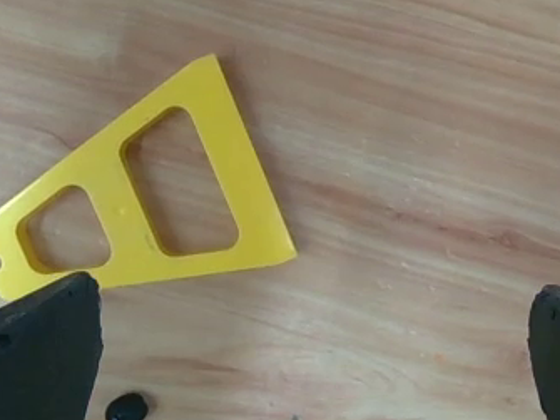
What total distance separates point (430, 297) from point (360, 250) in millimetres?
41

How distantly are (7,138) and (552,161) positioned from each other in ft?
0.824

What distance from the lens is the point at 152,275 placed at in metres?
0.315

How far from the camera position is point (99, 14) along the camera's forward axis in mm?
324

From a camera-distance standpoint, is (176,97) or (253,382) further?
(253,382)

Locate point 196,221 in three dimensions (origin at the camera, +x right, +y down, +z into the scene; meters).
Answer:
(-0.037, 0.005, 0.328)

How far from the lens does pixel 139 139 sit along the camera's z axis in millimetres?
326

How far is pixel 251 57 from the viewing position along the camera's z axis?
0.328m

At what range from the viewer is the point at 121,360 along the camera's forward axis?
332 mm

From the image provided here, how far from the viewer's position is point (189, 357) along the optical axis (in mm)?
334

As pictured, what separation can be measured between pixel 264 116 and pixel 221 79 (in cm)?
2.9

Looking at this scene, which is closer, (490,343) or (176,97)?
(176,97)

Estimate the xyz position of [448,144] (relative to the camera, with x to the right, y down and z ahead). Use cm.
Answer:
(8.0, -3.1, 33.4)

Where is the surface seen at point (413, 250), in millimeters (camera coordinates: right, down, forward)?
(64, 19, 336)

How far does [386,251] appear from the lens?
0.336 m

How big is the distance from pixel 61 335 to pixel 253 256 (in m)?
0.188

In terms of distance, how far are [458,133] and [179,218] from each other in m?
0.136

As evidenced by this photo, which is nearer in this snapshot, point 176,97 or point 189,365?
point 176,97

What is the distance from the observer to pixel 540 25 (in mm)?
334

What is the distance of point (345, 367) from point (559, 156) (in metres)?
0.144

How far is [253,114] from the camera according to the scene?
0.329 metres
